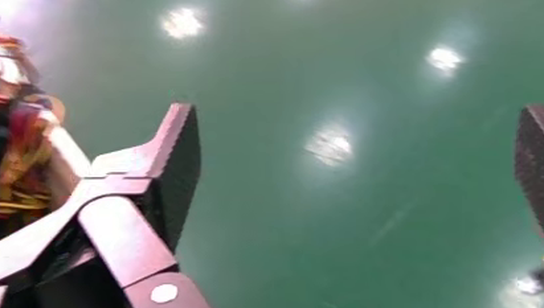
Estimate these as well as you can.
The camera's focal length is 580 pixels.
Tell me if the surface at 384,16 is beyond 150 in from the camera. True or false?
false

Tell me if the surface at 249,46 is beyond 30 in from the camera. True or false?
true

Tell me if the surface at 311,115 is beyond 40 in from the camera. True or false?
true

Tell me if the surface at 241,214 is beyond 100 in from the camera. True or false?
false

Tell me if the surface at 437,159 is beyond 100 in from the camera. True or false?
false

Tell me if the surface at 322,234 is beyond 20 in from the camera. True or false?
true

